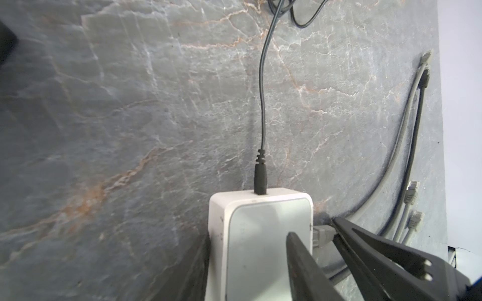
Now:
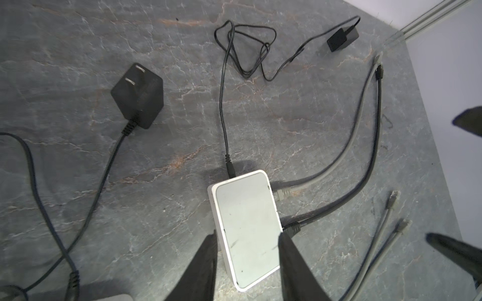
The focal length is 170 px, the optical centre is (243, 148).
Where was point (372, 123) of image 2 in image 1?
[401, 96]
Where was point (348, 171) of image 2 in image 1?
[375, 164]
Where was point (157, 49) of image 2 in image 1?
out of view
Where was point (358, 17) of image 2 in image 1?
out of view
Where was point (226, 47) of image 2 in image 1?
out of view
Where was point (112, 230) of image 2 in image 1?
out of view
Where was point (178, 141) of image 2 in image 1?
[83, 147]
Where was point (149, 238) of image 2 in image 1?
out of view
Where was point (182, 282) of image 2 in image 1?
on the gripper
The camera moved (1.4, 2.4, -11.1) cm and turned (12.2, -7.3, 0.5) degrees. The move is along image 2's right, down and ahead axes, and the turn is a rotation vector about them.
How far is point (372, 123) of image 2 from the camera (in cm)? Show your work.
Match in image 1: (401, 96)
Lens distortion: small
Without the rotation = (401, 96) rotated by (-12.2, 7.3, -0.5) degrees = (438, 128)
Shift in x = 438 - 372 = 66 px
Pixels from centre = 438 - 243 = 195 px
Depth = (focal length · move right - pixels from centre · move ahead) / shift = (170 · 1.4 - 195 · (-11.1)) / 66 = (238 - (-2164.5)) / 66 = 2402.5 / 66 = 36.4 cm
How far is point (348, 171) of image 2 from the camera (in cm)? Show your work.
Match in image 1: (375, 164)
Lens distortion: small
Without the rotation = (375, 164) rotated by (-12.2, 7.3, -0.5) degrees = (422, 205)
Shift in x = 422 - 348 = 74 px
Pixels from centre = 422 - 243 = 179 px
Depth = (focal length · move right - pixels from centre · move ahead) / shift = (170 · 1.4 - 179 · (-11.1)) / 74 = (238 - (-1986.9)) / 74 = 2224.9 / 74 = 30.1 cm
